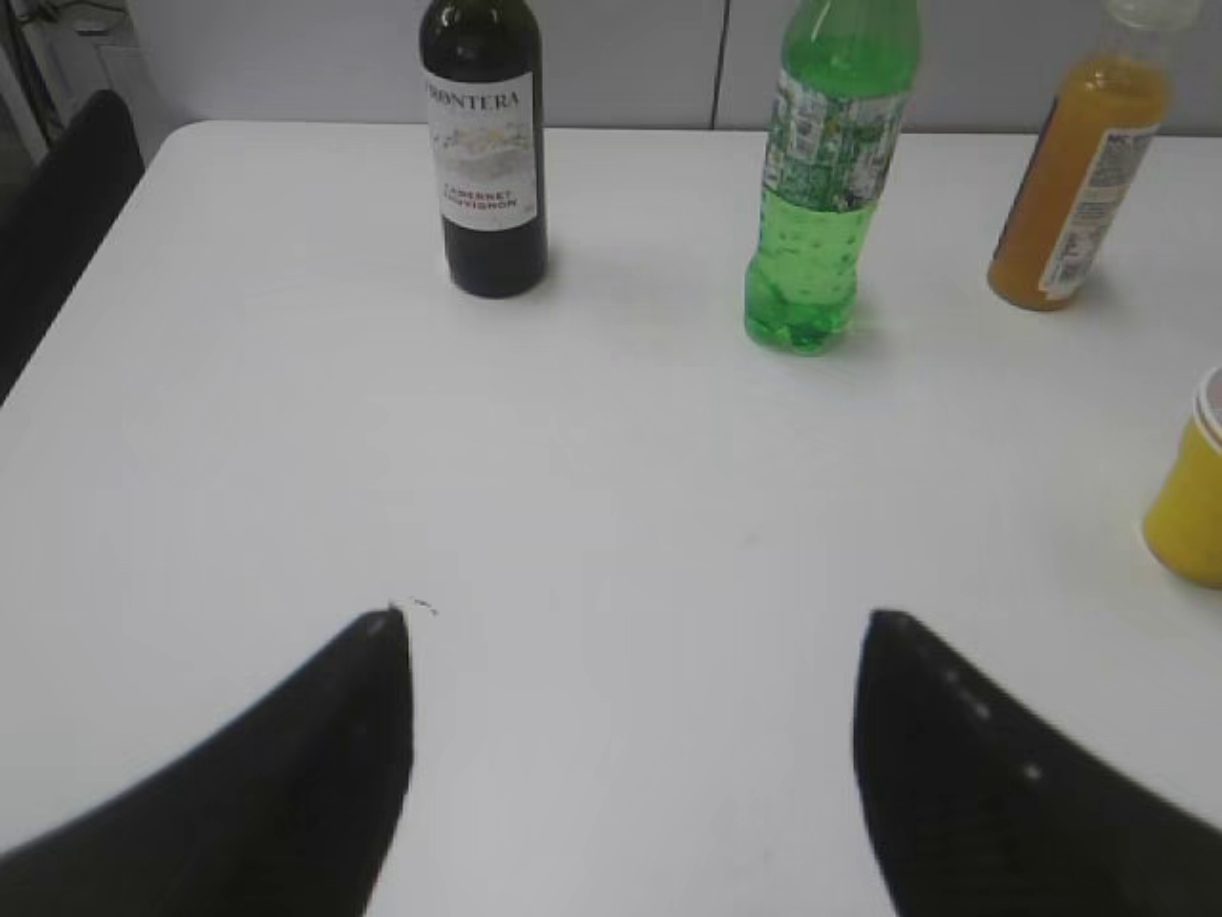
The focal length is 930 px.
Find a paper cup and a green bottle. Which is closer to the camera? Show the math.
Paper cup: pixel (1192, 505), depth ≈ 40.0 cm
Green bottle: pixel (827, 182), depth ≈ 44.0 cm
Comparison: 40.0 < 44.0
Answer: paper cup
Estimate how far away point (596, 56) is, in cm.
65.1
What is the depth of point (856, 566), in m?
0.422
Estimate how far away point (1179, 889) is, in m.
0.063
